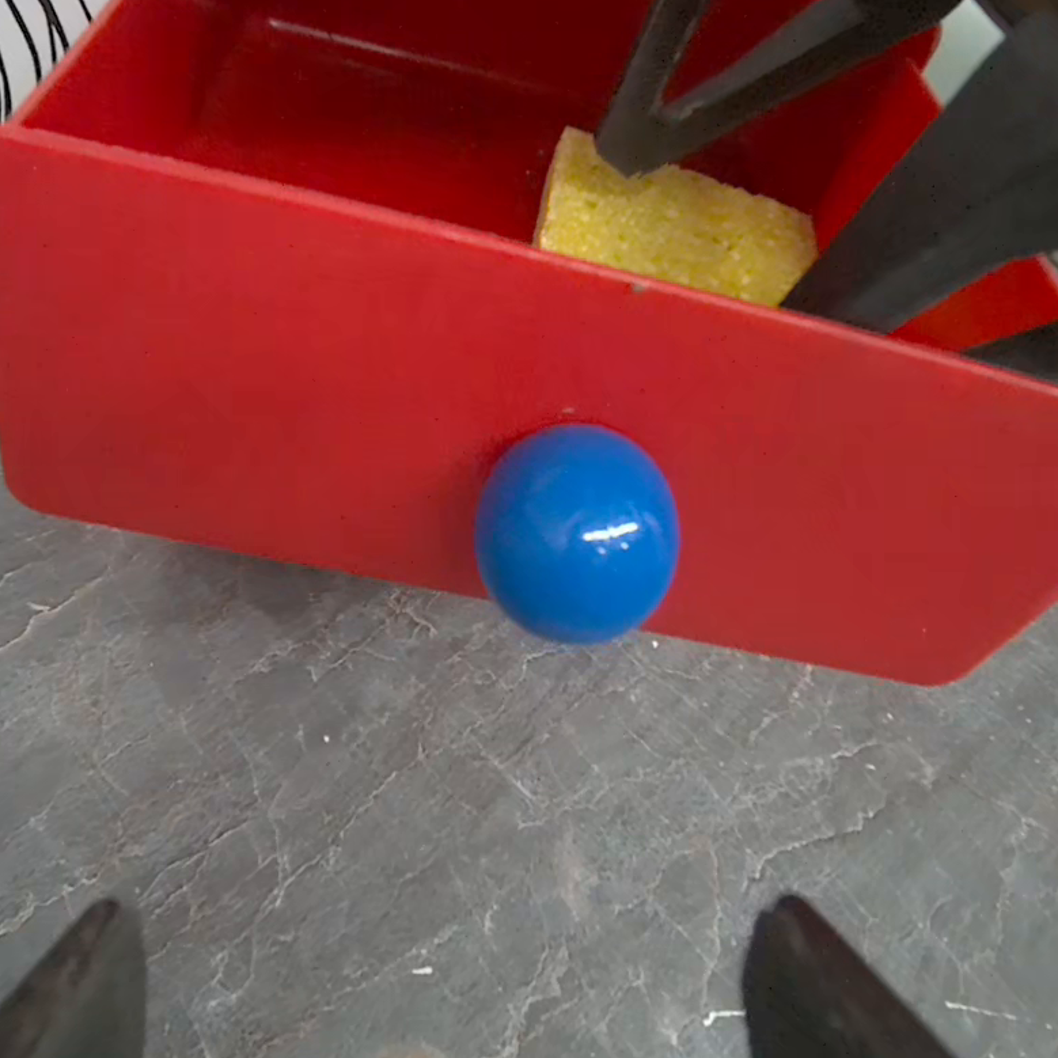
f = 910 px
Input: In image coordinates, must the blue knob move up or down to reach the yellow sponge?
Output: up
Input: If a person carried the blue knob to the yellow sponge, would they be moving it farther from the camera or closer to the camera?
Output: farther
Input: Is the gripper opening of 60 millimeters wide enough to fit around the blue knob? (yes/no)
Output: yes
